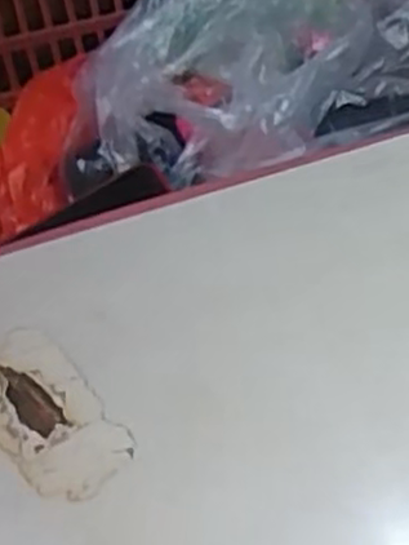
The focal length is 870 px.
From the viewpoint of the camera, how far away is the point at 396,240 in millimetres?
483

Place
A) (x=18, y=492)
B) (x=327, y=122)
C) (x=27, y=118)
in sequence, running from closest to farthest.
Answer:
(x=18, y=492)
(x=327, y=122)
(x=27, y=118)

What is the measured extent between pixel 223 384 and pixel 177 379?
0.079 feet

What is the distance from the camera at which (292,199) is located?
1.735ft

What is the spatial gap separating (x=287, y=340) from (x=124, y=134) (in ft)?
0.92

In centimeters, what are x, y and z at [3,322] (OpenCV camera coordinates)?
(-10.9, 2.7, 47.9)

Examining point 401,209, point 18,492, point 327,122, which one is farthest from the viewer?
point 327,122

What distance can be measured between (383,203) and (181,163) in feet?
0.70

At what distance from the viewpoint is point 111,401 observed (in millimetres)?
429

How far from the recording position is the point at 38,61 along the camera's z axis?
81.5cm

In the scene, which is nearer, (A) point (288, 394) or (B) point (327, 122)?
(A) point (288, 394)

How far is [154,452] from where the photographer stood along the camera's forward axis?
403 millimetres

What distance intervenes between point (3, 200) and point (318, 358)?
1.195 ft

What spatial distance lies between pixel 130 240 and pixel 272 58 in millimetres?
284

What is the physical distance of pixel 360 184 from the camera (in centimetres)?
52.7

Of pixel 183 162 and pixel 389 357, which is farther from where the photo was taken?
pixel 183 162

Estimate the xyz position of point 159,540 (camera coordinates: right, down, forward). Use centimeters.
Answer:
(-2.0, 11.6, 37.1)

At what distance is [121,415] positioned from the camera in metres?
0.42

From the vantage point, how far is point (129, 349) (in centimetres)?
45.4

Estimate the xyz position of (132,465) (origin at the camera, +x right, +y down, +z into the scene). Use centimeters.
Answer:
(-3.3, 8.9, 39.9)

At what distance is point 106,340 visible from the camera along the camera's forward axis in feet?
1.51

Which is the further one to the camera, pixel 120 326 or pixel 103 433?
pixel 120 326

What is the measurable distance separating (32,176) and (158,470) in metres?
0.39
